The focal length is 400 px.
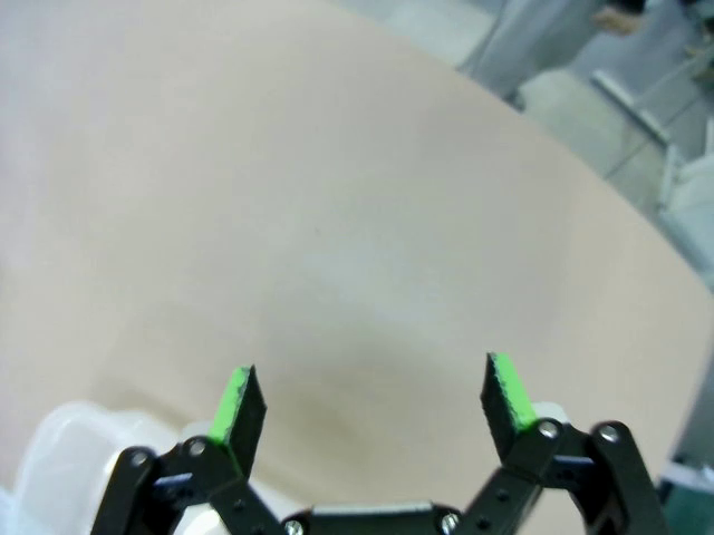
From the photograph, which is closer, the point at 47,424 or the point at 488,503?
the point at 488,503

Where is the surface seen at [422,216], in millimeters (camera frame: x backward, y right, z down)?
(-325, 53, -48)

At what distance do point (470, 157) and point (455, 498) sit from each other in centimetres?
29.7

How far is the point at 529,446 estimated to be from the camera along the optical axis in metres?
0.089

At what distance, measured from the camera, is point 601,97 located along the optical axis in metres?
1.626

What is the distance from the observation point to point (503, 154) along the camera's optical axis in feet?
1.126

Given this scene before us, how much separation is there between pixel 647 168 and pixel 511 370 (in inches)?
84.14

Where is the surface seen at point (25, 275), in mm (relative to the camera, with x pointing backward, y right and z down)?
(-276, -299, 0)

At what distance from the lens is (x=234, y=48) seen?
323mm

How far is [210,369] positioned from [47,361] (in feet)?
0.515

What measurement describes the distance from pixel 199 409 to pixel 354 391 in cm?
12.3

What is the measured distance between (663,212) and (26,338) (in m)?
2.295

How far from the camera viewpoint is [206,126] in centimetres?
31.1

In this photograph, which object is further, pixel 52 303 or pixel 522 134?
pixel 522 134

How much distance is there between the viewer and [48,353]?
10.75 inches

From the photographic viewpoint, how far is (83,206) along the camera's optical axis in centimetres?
29.1

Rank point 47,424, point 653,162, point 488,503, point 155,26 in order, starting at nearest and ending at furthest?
point 488,503
point 47,424
point 155,26
point 653,162

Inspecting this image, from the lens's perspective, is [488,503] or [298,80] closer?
[488,503]

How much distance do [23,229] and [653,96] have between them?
2.394 metres

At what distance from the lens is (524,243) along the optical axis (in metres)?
0.335

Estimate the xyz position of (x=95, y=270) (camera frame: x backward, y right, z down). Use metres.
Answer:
(-0.287, -0.217, -0.005)

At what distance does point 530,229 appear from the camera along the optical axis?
13.29 inches

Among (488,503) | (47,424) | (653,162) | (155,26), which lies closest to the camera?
(488,503)
